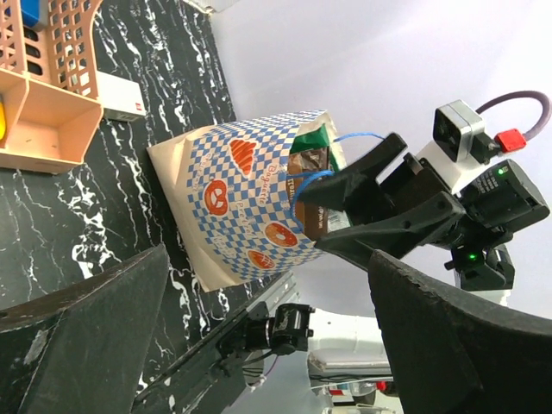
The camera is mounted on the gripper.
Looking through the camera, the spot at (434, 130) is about 32 cm away.
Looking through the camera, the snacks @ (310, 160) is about 47 cm away.
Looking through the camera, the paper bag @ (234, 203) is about 45 cm away.
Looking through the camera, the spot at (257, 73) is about 90 cm away.
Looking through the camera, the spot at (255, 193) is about 43 cm away.
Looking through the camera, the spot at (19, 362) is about 6 cm away.
